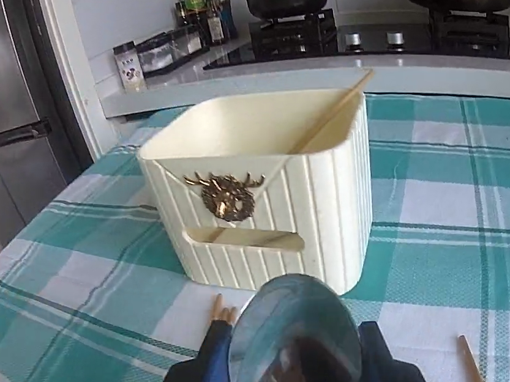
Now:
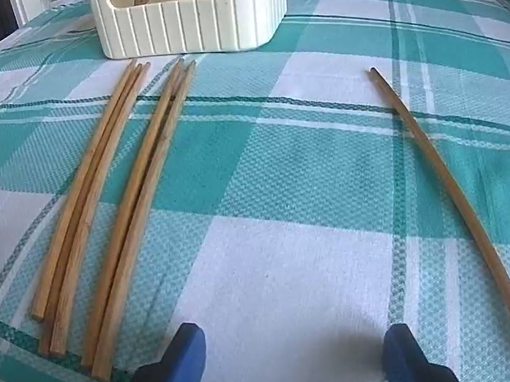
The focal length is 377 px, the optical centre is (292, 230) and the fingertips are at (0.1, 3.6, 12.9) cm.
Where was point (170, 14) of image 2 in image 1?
[254, 259]
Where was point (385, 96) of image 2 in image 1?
out of view
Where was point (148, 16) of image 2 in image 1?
[230, 255]
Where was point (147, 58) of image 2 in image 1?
[232, 293]
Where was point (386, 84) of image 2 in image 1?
[472, 362]
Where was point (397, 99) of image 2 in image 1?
out of view
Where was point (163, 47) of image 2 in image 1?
[247, 283]
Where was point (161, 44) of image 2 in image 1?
[245, 280]
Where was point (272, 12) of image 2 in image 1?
[360, 249]
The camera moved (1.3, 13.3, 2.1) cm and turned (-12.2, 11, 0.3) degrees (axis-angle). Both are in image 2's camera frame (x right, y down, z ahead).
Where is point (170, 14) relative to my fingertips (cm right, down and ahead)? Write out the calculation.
Match in image 1: (254, 259)
Lens distortion: too large to triangulate
Estimated depth ≈ 24.9 cm
Right of the camera ≈ -9.5 cm
Down from the camera ≈ -16.9 cm
Offset = (right, down, depth) − fingertips = (-9.5, -16.9, 24.9) − (0.1, 3.6, 12.9) = (-9.6, -20.5, 12.0) cm
If I closed now, would that point be between the fingertips? no
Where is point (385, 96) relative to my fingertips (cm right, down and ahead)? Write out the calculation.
Match in image 1: out of view, so can't triangulate
Estimated depth ≈ 22.4 cm
Right of the camera ≈ 5.9 cm
Down from the camera ≈ -8.5 cm
Offset = (right, down, depth) − fingertips = (5.9, -8.5, 22.4) − (0.1, 3.6, 12.9) = (5.8, -12.1, 9.5) cm
If I closed now, would that point be between the fingertips? no
